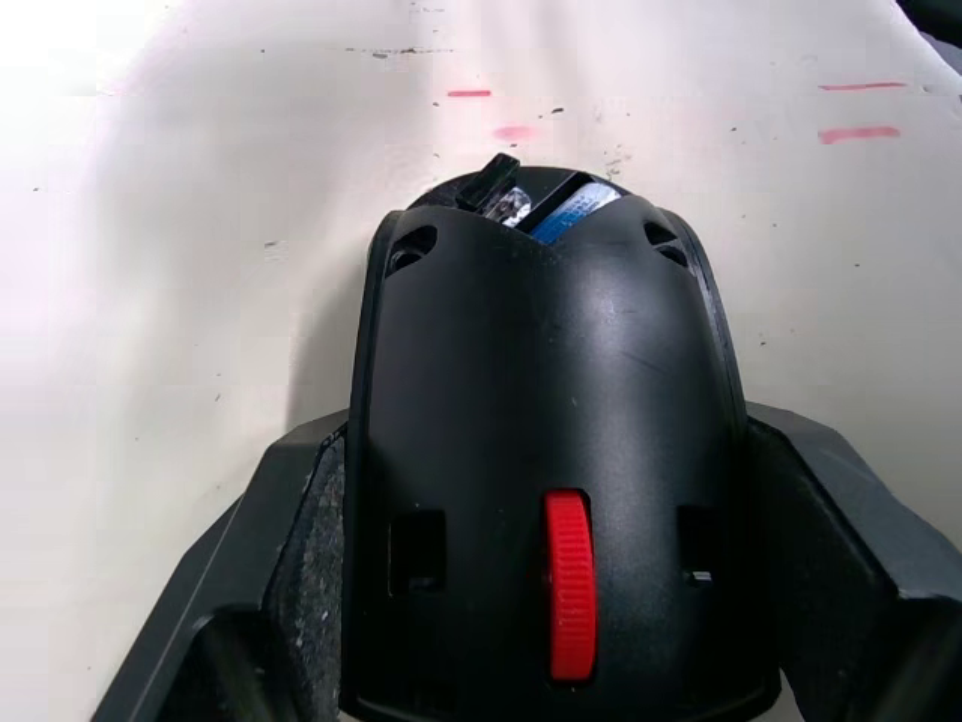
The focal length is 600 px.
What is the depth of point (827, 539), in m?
0.065
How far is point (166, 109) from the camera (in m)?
0.162
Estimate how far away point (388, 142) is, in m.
0.155
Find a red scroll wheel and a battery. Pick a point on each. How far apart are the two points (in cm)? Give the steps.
Red scroll wheel: pixel (570, 606), depth ≈ 6.8 cm
Battery: pixel (570, 211), depth ≈ 10.7 cm
Difference in the image plane ≈ 5.5 cm
Depth difference = 10.7 - 6.8 = 3.9 cm
Straight-line distance = sqrt(difference in the image plane^2 + depth difference^2) = sqrt(5.5^2 + 3.9^2) = 6.7 cm
